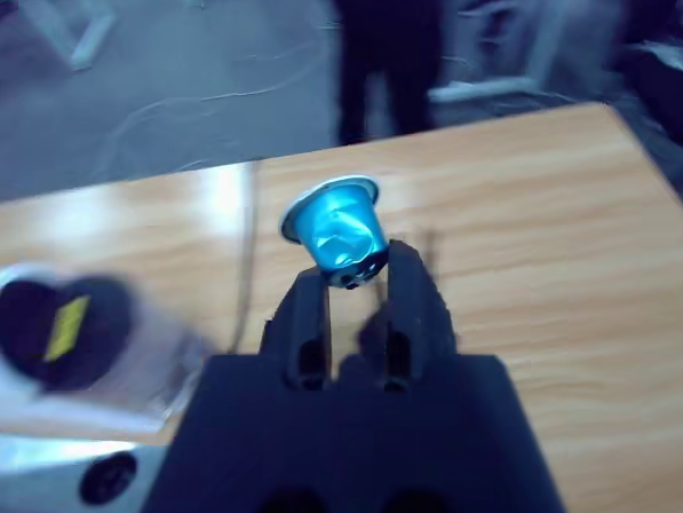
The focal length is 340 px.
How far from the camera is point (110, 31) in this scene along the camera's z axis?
279.7 centimetres

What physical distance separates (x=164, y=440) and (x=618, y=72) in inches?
87.29

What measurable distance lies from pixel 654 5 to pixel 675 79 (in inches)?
12.71

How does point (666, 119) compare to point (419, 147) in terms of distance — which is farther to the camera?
point (666, 119)

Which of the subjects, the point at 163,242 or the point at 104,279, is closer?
the point at 104,279

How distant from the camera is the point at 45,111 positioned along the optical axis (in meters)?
2.281

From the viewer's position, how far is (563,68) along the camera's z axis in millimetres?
1785

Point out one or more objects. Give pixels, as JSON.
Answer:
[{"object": "blue capsule", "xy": [339, 230]}]

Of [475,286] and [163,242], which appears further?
[163,242]

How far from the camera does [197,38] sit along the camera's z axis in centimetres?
252.3

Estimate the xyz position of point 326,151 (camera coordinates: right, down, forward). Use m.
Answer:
(-0.024, -0.174, 0.579)

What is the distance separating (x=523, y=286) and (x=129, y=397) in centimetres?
42.2

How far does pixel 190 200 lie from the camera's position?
22.29 inches

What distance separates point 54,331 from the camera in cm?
26.6

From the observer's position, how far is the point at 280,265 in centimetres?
47.3

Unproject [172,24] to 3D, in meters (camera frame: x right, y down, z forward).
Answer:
(-1.277, -1.749, 2.700)

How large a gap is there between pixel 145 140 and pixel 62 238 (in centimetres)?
165.5

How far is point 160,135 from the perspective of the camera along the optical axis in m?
1.967
